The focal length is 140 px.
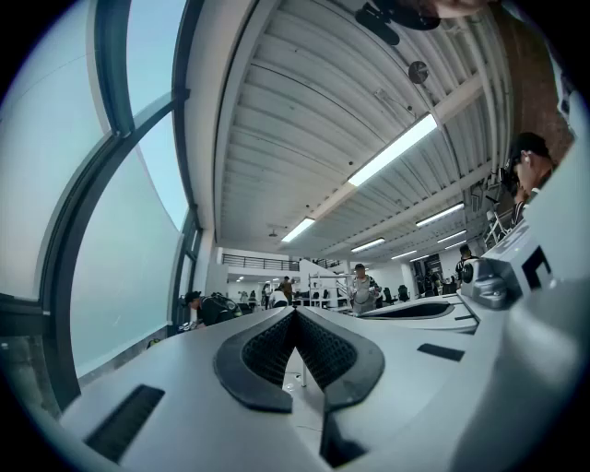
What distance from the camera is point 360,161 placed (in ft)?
5.544

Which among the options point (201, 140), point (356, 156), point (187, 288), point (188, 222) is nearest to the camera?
point (201, 140)

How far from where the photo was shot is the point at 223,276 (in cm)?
269.5

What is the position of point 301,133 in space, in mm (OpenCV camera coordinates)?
(98, -1202, 1355)

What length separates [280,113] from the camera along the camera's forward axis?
114.4 centimetres

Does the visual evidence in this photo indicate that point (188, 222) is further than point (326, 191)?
No

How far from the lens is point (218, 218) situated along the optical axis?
8.750 ft

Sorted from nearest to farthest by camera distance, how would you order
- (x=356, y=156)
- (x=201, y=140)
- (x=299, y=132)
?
1. (x=201, y=140)
2. (x=299, y=132)
3. (x=356, y=156)

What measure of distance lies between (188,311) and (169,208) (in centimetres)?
194.1

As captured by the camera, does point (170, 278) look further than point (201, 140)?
Yes

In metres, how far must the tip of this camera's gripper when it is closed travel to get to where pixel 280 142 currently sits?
1.817

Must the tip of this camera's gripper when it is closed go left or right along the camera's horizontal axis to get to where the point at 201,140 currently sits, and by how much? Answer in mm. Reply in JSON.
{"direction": "left", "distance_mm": 945}

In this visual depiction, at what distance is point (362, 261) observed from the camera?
17.085 ft

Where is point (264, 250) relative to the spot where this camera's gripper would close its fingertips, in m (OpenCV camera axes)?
(-0.932, 0.295, 4.255)

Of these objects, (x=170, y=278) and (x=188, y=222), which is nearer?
(x=170, y=278)

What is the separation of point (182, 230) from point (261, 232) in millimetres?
2141

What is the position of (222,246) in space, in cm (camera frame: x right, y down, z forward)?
(-214.3, 22.0, 398.0)

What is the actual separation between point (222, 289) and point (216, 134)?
103.80 inches

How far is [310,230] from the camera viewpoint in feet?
12.212

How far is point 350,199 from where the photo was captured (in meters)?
2.504

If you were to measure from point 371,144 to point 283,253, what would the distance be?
3863mm

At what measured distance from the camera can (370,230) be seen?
11.990ft

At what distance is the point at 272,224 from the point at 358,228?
2.312m

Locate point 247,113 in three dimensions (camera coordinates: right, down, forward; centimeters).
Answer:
(-47.0, -129.5, 111.3)

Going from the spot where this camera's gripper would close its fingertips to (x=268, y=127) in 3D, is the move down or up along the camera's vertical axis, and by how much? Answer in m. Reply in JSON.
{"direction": "up", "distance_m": 1.279}

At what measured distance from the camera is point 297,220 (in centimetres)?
320.4

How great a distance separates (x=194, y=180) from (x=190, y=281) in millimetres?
1866
